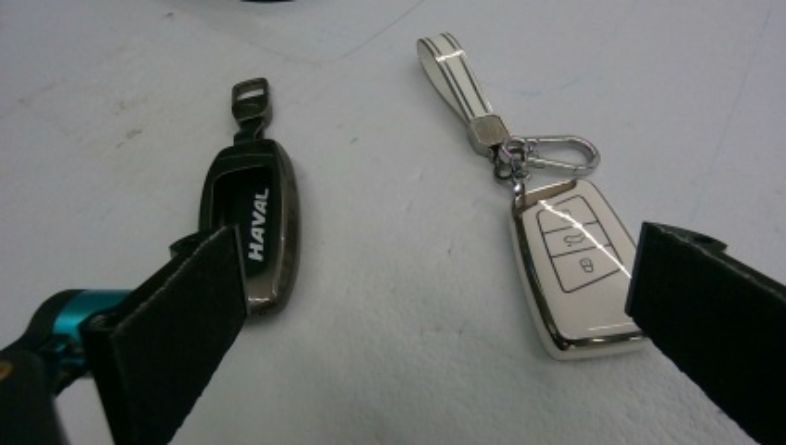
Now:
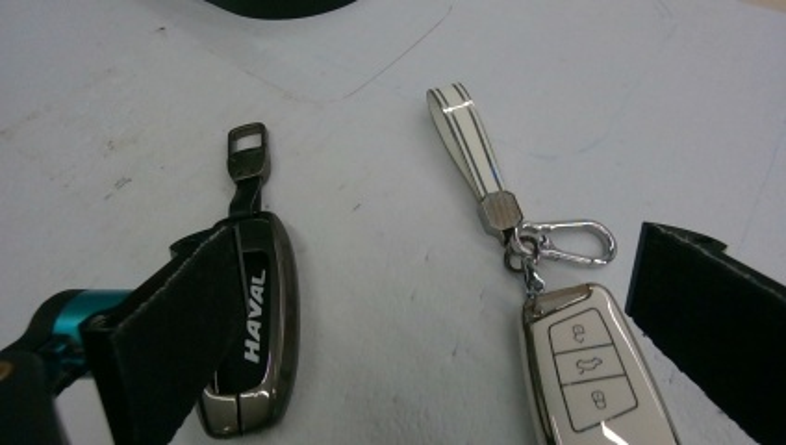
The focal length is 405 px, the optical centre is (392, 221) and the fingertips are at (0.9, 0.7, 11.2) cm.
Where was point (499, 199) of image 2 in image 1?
[486, 121]
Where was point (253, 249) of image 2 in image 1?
[257, 165]
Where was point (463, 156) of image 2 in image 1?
[453, 93]
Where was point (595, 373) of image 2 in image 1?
[582, 245]
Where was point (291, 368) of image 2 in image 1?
[293, 263]
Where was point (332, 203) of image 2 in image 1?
[331, 138]
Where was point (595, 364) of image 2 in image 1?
[582, 238]
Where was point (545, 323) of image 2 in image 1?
[534, 210]
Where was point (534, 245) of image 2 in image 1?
[521, 155]
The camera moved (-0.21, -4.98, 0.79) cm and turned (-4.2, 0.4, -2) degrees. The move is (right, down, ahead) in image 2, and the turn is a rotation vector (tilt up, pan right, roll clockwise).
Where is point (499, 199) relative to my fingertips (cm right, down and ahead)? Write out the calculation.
Match in image 1: (486, 121)
Lens distortion: small
Without the rotation = (486, 121) rotated by (4.2, -0.4, 2) degrees = (489, 92)
Disparity in y = 92 - 199 = -107 px
Pixels from centre = 92 - 221 = -129 px
Depth = (focal length * move down - pixels from centre * move ahead) / disparity = (405 * (-4.98) - (-129) * 0.79) / (-107) = (-2016.9 - (-101.91)) / (-107) = -1914.99 / (-107) = 17.9 cm
Right of the camera = (x - centre x) * depth / focal length = (499 - 392) * 17.9 / 405 = 4.7 cm
Down from the camera = (y - centre y) * depth / focal length = (199 - 221) * 17.9 / 405 = -1.0 cm
Offset = (right, down, depth) - fingertips = (4.7, -1.0, 17.9) - (0.9, 0.7, 11.2) = (3.8, -1.7, 6.7) cm
Would closing now pinch that exact spot? no
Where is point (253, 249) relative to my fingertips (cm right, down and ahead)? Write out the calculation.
Match in image 1: (257, 165)
Lens distortion: small
Without the rotation = (257, 165) rotated by (4.2, -0.4, 2) degrees = (255, 129)
Disparity in y = 129 - 249 = -120 px
Pixels from centre = 129 - 221 = -92 px
Depth = (focal length * move down - pixels from centre * move ahead) / disparity = (405 * (-4.98) - (-92) * 0.79) / (-120) = (-2016.9 - (-72.68)) / (-120) = -1944.22 / (-120) = 16.2 cm
Right of the camera = (x - centre x) * depth / focal length = (253 - 392) * 16.2 / 405 = -5.6 cm
Down from the camera = (y - centre y) * depth / focal length = (249 - 221) * 16.2 / 405 = 1.1 cm
Offset = (right, down, depth) - fingertips = (-5.6, 1.1, 16.2) - (0.9, 0.7, 11.2) = (-6.5, 0.4, 5.0) cm
Would closing now pinch that exact spot? no
